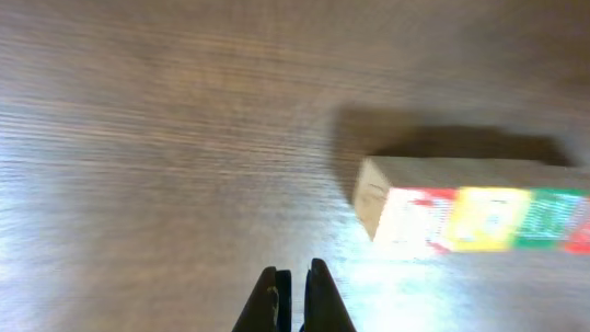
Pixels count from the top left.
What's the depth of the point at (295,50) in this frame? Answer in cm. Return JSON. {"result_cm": 13.3}
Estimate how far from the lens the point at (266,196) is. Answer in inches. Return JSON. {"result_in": 6.2}
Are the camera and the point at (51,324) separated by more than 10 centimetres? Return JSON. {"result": true}
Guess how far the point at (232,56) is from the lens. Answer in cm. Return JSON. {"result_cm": 13.0}
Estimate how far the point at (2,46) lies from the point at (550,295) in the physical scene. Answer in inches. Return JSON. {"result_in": 11.9}
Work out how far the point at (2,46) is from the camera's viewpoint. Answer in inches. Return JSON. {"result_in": 4.5}
